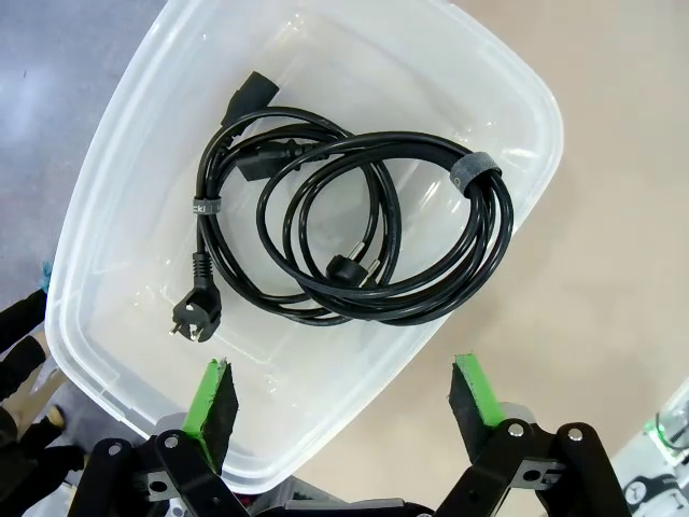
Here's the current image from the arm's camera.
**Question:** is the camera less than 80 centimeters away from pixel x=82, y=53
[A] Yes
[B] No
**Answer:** [B] No

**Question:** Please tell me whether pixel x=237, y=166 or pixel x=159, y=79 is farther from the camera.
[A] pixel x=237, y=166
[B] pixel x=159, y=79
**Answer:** [A] pixel x=237, y=166

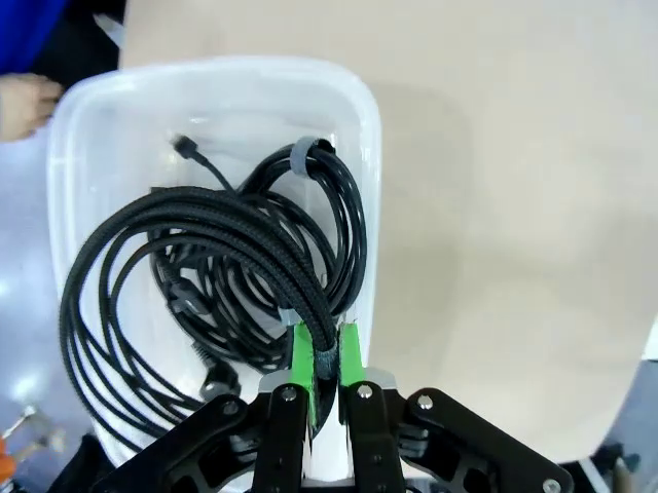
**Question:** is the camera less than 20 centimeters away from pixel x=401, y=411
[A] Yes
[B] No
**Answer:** [A] Yes

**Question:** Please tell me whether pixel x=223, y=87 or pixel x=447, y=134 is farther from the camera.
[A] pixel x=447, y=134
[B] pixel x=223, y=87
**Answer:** [A] pixel x=447, y=134

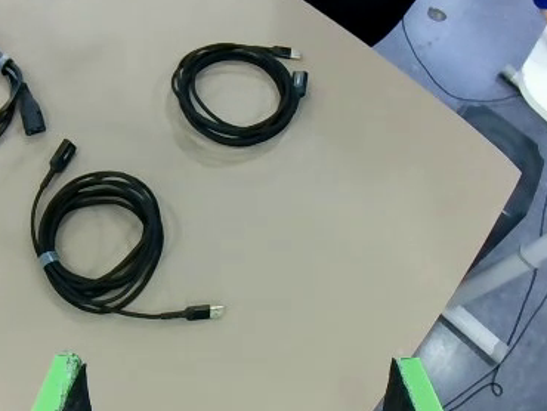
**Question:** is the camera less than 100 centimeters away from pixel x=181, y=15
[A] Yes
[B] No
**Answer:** [A] Yes

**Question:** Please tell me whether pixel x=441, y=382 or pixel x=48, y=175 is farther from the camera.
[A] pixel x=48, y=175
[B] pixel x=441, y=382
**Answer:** [B] pixel x=441, y=382

